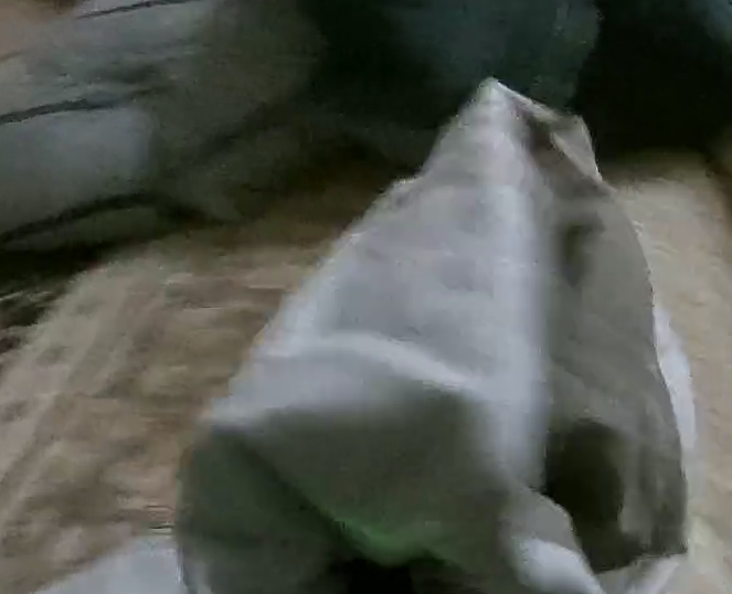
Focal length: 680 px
Need to know the nearer one: the spot at pixel (70, 373) or the spot at pixel (252, 21). Tell me briefly. -> Should be the spot at pixel (70, 373).
How much further away from here is the spot at pixel (61, 240) than the spot at pixel (272, 253)? Measure in centimeters. Answer in a sentence. -> Depth difference is 25.0 centimeters.
i need the depth for the spot at pixel (250, 234)
Measure in centimeters. Tell me briefly. -> 89.9 centimeters or so.
Judging from the image, how far is the spot at pixel (250, 234) from the spot at pixel (119, 141)? Measure in centimeters. Answer in a sentence. -> It's about 29.8 centimeters.
Could you estimate how far the spot at pixel (96, 237) is from the camera? Measure in centimeters. Tell me briefly. -> Close to 106.0 centimeters.
Checking: how far is the spot at pixel (119, 141) from my camera right now? Measure in centimeters. Answer in a sentence. -> The depth is 100.1 centimeters.
